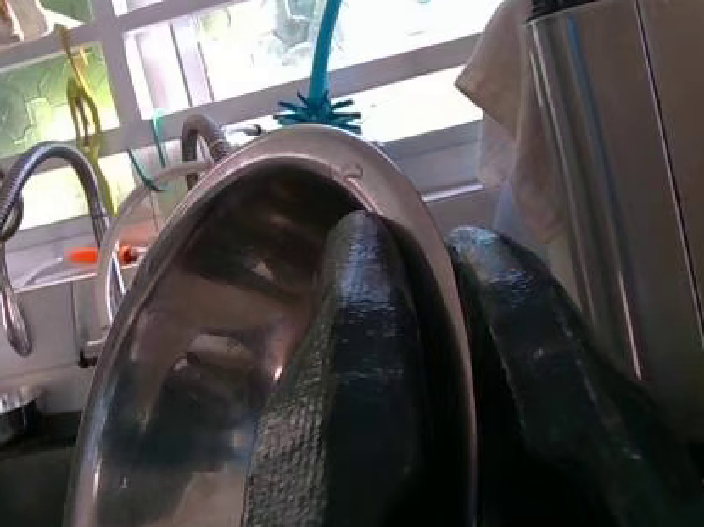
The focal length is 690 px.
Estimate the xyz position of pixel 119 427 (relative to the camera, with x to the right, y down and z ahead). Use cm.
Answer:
(-6.0, 4.2, 17.8)

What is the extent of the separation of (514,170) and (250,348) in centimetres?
30.5

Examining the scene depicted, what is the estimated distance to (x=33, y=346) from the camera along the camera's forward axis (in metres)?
0.69

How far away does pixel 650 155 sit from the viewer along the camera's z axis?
322 millimetres

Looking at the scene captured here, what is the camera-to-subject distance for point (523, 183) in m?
0.44

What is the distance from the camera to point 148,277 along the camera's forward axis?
0.579 feet

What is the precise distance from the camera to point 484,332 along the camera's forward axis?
0.237ft

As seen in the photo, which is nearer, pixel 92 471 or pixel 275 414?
pixel 275 414

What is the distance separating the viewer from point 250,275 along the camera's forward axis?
0.565 feet

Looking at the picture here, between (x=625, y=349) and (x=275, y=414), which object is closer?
(x=275, y=414)

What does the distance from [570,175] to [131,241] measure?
0.43 meters

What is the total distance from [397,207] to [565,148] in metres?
0.27

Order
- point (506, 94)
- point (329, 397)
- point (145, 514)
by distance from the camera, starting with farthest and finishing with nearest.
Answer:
point (506, 94) > point (145, 514) > point (329, 397)

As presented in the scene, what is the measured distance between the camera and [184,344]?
18.0 centimetres

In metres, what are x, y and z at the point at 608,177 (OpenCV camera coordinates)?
(0.127, -0.043, 0.334)

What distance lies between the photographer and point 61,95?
66.7 cm

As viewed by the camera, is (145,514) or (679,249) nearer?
(145,514)

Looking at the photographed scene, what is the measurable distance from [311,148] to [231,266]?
53mm

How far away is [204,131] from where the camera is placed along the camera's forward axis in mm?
504

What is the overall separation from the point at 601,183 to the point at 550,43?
76 mm

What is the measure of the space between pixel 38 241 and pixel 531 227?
20.63 inches

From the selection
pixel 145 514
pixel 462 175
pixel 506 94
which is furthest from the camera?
pixel 462 175

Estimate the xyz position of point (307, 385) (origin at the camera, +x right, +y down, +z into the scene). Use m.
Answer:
(-0.004, 0.011, 0.065)
